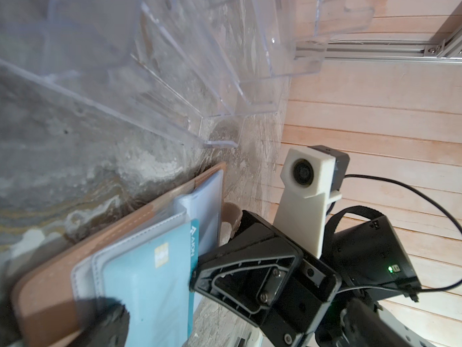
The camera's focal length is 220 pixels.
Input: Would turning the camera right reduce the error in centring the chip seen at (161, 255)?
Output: no
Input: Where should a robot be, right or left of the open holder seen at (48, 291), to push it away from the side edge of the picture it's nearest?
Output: left
